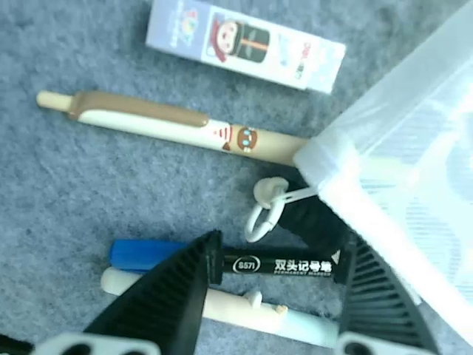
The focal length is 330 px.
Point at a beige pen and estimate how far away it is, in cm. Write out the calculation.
Pixel: (171, 122)
Opposite edges: (167, 140), (174, 106)
Apparent span = sqrt((174 - 167)^2 + (140 - 106)^2) = 35 px
Actual span: about 1.2 cm
Depth = focal length * actual span / apparent span = 330 * 1.2 / 35 = 11.3 cm
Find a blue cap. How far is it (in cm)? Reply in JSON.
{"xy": [139, 254], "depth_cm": 13.4}
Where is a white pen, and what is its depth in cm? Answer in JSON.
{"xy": [222, 306], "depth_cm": 14.7}
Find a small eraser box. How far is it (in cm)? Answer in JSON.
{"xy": [244, 44], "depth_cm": 10.2}
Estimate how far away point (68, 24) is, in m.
0.114
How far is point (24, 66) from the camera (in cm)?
11.8
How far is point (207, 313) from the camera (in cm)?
14.7
